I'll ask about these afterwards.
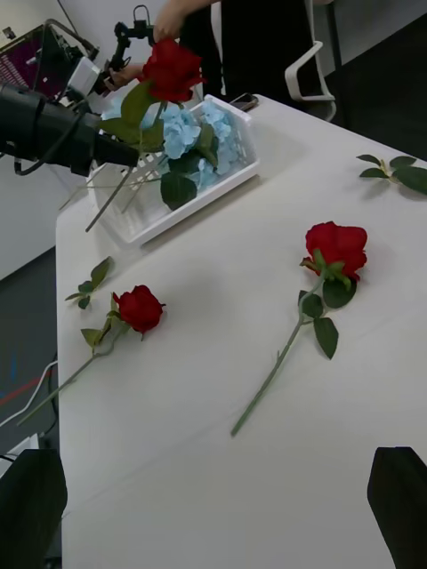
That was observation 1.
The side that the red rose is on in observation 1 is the left.
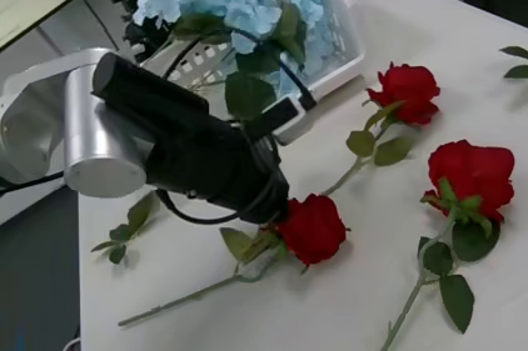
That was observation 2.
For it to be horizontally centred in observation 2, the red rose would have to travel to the left.
